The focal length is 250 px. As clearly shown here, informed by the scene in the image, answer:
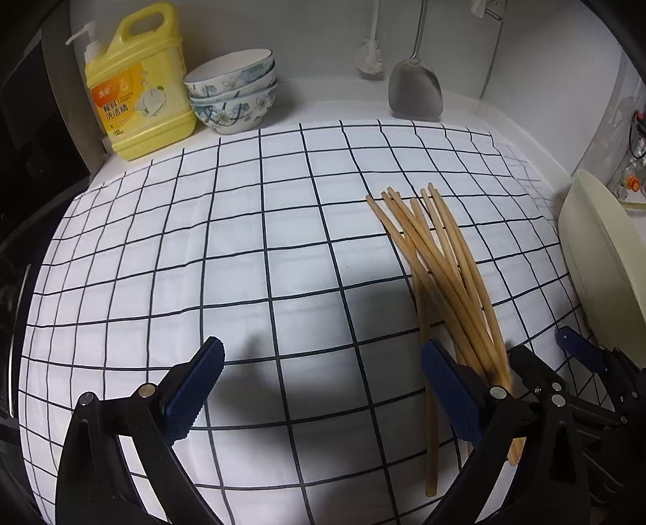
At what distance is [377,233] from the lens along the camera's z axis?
0.620 ft

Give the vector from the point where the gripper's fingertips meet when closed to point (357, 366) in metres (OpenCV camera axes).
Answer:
(0.020, 0.022, 0.006)

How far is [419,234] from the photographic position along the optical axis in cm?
18.8

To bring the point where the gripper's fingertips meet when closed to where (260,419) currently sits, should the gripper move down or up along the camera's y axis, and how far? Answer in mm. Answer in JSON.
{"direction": "down", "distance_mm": 49}

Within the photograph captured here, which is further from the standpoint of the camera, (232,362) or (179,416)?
(232,362)

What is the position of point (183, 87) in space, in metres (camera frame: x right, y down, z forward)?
(-0.176, -0.232, 0.212)

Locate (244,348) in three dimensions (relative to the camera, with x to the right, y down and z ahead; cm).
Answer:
(-4.7, 4.7, 13.9)

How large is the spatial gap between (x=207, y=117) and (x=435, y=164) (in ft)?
0.90

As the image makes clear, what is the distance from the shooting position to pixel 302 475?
0.10 meters

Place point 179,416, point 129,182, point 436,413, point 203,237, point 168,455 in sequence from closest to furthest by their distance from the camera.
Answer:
point 168,455
point 179,416
point 436,413
point 203,237
point 129,182

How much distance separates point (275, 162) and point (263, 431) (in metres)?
0.23

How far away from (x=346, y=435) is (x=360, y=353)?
0.05m

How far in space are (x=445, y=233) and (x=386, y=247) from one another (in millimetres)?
60

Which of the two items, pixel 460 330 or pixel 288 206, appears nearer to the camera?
pixel 460 330

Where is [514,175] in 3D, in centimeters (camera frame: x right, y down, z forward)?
(27.8, -13.7, 25.7)

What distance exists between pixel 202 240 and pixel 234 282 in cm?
5.1

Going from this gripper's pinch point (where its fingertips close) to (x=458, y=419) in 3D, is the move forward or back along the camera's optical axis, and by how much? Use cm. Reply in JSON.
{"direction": "back", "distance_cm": 6.5}

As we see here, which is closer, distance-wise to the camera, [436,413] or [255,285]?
[436,413]

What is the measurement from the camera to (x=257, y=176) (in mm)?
221

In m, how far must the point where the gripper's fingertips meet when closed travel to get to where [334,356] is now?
0.02

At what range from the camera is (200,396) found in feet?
0.26

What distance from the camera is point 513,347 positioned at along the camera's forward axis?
0.14 meters

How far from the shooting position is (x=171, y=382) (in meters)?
0.07

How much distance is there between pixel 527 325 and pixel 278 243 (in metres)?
0.22

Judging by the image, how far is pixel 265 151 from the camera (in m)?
0.24

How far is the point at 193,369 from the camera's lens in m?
0.08

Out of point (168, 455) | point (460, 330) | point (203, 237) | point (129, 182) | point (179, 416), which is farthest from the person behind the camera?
point (129, 182)
